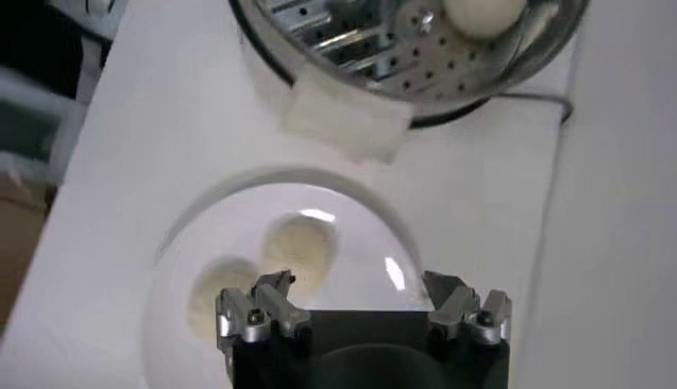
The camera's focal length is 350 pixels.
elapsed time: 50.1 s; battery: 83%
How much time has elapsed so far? 50.1 s
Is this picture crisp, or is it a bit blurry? It is somewhat blurry, with soft edges and bright glare spots on the plate.
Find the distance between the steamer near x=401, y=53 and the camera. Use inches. 12.1
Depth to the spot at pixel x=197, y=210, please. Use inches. 15.8
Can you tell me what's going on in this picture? A gripper is positioned over a white plate holding two round, pale items, with a perforated metal steamer nearby on a white surface.
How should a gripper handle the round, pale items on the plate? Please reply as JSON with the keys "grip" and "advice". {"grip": "gentle", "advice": "Close slowly around the sides of one item and lift it straight up without squeezing hard."}
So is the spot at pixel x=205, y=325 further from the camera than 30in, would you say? No.
